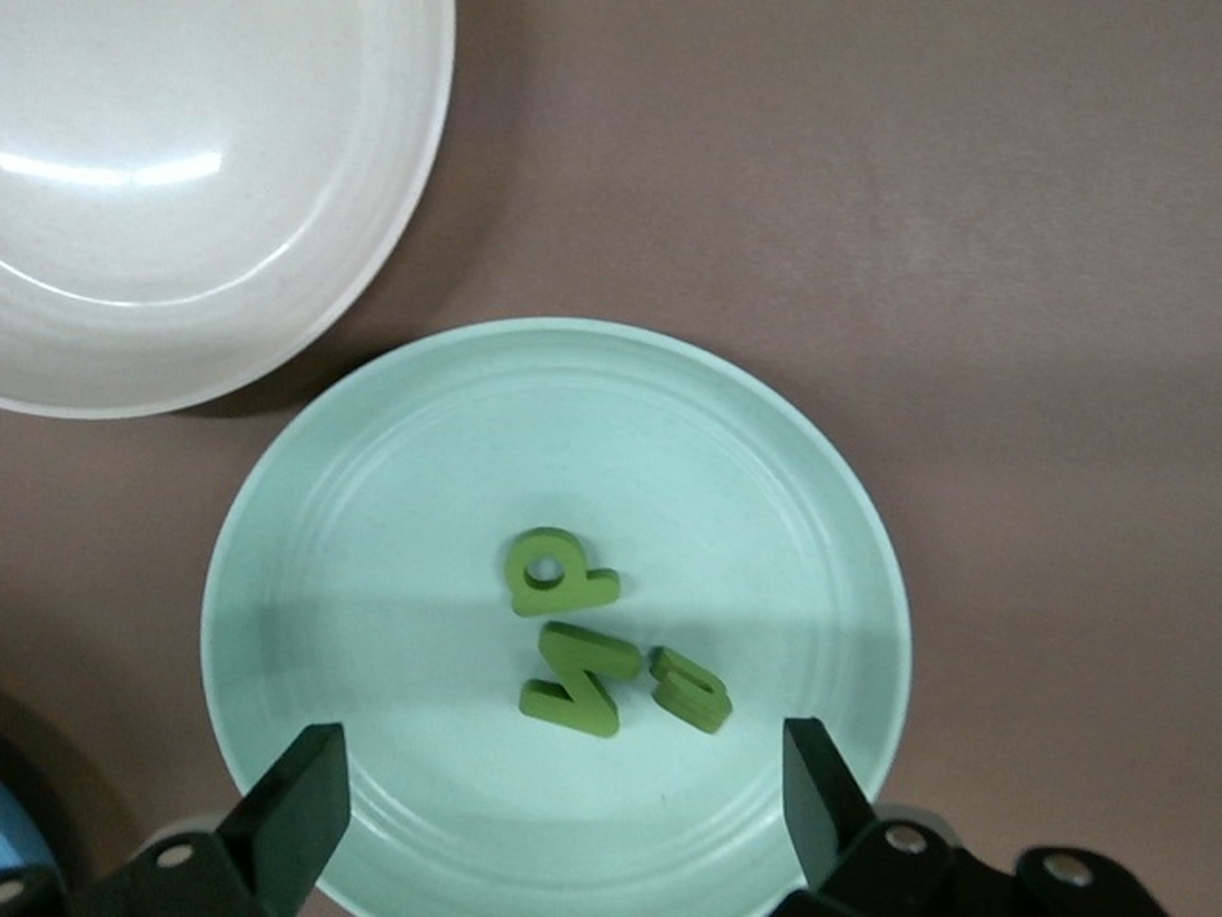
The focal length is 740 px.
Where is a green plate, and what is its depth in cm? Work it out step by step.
Position in the image: (358, 612)
Edges: (205, 618), (905, 618)
Apparent span = 905 - 205 = 700 px
Actual span ~ 19.5 cm
Distance = focal length * actual span / apparent span = 740 * 19.5 / 700 = 20.6 cm
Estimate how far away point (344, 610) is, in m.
0.23
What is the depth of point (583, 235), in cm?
21.2
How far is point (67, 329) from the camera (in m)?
0.21
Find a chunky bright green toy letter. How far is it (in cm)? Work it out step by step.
Position in the image: (579, 705)
Edges: (566, 724), (596, 633)
Apparent span = sqrt((596 - 566)**2 + (724 - 633)**2) = 96 px
Actual span ~ 3.0 cm
Distance = focal length * actual span / apparent span = 740 * 3.0 / 96 = 23.1 cm
